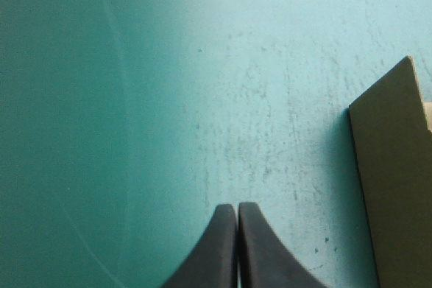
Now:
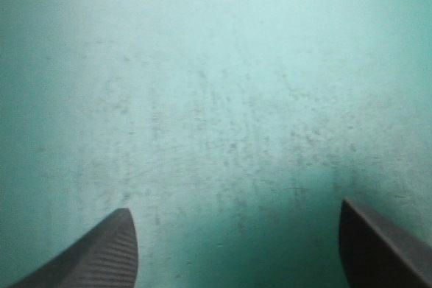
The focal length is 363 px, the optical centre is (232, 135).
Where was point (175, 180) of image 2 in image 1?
[310, 160]
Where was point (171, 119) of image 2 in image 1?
[305, 103]
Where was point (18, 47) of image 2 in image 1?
[178, 42]
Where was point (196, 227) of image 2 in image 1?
[332, 207]
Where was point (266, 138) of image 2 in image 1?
hidden
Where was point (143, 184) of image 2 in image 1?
[281, 162]
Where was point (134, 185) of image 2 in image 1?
[273, 162]
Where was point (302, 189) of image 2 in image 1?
out of view
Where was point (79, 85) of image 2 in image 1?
[225, 73]
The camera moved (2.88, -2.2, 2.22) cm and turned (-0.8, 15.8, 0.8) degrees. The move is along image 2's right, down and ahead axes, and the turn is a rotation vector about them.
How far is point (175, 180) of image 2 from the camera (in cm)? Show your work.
Same point in image 1: (310, 160)
Lens distortion: small
With the camera's turn undone = (310, 160) rotated by (0.8, -15.8, -0.8) degrees = (209, 154)
Shift in x = 209 − 175 = 34 px
Pixels from centre = 209 − 232 = -23 px
Depth = (focal length × move right − pixels from centre × move ahead) ÷ shift = (363 × 2.88 − (-23) × 2.22) ÷ 34 = (1045.44 − (-51.06)) ÷ 34 = 1096.5 ÷ 34 = 32.2 cm
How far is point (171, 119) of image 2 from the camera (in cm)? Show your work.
Same point in image 1: (305, 103)
Lens distortion: small
With the camera's turn undone = (305, 103) rotated by (0.8, -15.8, -0.8) degrees = (203, 98)
Shift in x = 203 − 171 = 32 px
Pixels from centre = 203 − 232 = -29 px
Depth = (focal length × move right − pixels from centre × move ahead) ÷ shift = (363 × 2.88 − (-29) × 2.22) ÷ 32 = (1045.44 − (-64.38)) ÷ 32 = 1109.82 ÷ 32 = 34.7 cm
